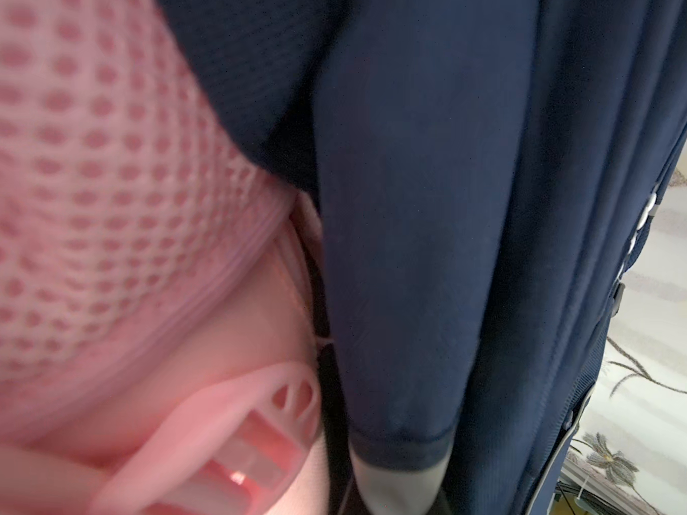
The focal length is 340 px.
**The spot at pixel (621, 434) or the spot at pixel (664, 325): which one is nearer the camera?
(a) the spot at pixel (664, 325)
(b) the spot at pixel (621, 434)**
a

**is the spot at pixel (367, 442) more distant from the lens than the spot at pixel (684, 254)
(a) No
(b) Yes**
a

**What's the camera's distance to the spot at pixel (654, 459)?
(a) 93.3cm
(b) 52.0cm**
b

**Camera-to-spot at pixel (430, 469) range?
(a) 0.9cm
(b) 6.7cm
(c) 1.7cm
(d) 3.4cm**
b

**Range to the spot at pixel (388, 509)?
(a) 1.8cm
(b) 3.4cm
(c) 12.3cm
(d) 6.5cm**
d

**What is the Euclidean distance between the spot at pixel (388, 509) and the spot at pixel (664, 325)?
(a) 31.4cm
(b) 60.4cm
(c) 16.3cm
(d) 8.5cm**
b

**Find the real distance, not the image one, between the spot at pixel (684, 254) and the spot at pixel (654, 459).
(a) 344.8cm
(b) 162.4cm
(c) 36.0cm
(d) 76.5cm**
c

